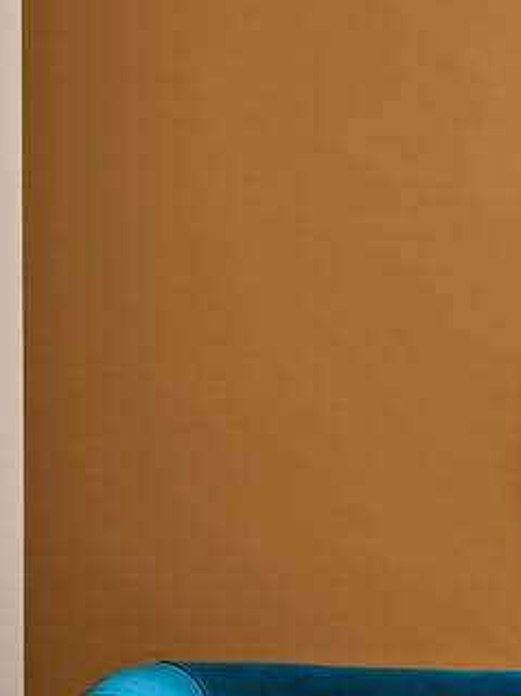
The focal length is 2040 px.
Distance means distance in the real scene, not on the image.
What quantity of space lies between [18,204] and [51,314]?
0.99 ft

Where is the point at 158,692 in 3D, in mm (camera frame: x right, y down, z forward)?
(-220, 744, 4405)

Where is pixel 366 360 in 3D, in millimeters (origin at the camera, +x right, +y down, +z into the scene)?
(277, 31, 5329)

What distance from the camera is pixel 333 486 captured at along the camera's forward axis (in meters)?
5.30

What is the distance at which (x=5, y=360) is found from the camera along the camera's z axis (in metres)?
5.37

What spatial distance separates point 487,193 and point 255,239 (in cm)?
62

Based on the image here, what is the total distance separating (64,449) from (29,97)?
932 millimetres

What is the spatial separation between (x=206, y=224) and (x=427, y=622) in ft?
3.90

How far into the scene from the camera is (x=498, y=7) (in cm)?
537

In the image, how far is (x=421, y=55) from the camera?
5.37 m

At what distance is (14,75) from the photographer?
5.42 m

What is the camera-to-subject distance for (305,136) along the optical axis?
537 centimetres

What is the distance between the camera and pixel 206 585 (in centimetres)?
530

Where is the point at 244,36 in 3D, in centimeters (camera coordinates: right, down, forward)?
(-4, -82, 540)

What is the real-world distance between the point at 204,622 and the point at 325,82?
4.75 ft

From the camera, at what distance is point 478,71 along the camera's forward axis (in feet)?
17.6

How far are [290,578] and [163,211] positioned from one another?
3.34 feet

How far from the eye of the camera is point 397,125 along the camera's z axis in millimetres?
5362
